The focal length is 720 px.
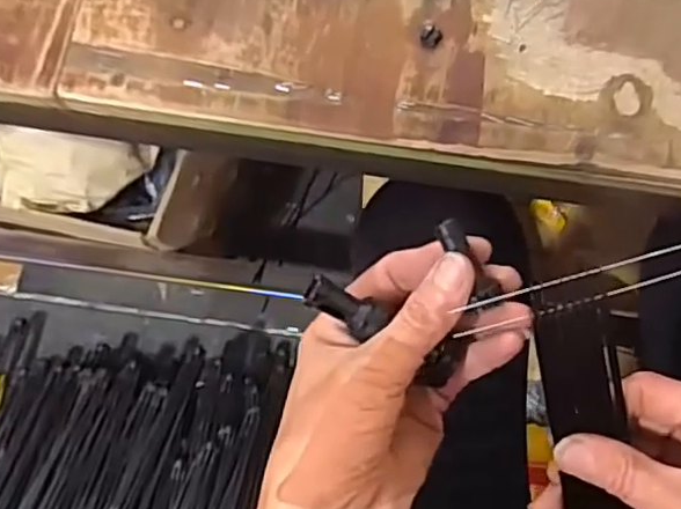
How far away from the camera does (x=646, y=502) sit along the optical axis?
263 mm

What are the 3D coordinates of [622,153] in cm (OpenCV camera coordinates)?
(14.0, -5.1, 34.0)

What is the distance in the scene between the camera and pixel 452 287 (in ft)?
0.893

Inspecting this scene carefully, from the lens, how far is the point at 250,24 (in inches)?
15.48

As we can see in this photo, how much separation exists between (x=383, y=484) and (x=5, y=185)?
770 millimetres

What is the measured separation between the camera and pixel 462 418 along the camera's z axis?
0.434m

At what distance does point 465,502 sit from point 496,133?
0.220 m

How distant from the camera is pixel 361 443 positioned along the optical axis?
10.66 inches

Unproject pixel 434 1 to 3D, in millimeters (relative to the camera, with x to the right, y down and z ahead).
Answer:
(52, -130, 378)

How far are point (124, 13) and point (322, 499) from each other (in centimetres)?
26.6

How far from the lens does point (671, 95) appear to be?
34.2 cm

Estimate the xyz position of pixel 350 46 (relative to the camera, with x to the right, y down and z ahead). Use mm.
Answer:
(10, -104, 381)

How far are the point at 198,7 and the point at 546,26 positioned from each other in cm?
17.5

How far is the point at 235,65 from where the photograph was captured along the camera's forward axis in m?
0.389

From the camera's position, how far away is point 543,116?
1.159ft

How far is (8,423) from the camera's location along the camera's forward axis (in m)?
1.090

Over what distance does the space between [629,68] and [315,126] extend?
0.161 m

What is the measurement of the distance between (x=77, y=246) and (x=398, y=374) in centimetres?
80.0
